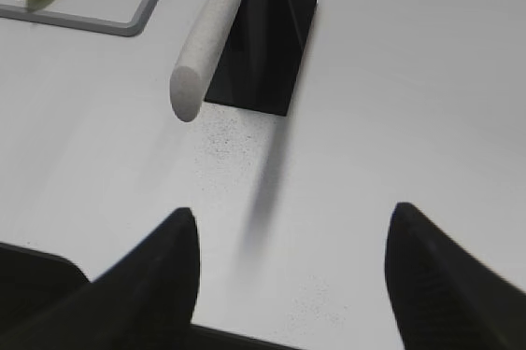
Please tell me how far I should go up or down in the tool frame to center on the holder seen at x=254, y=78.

3.6 cm down.

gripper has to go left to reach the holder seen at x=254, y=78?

Yep.

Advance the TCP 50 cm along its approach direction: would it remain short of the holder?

Nope.

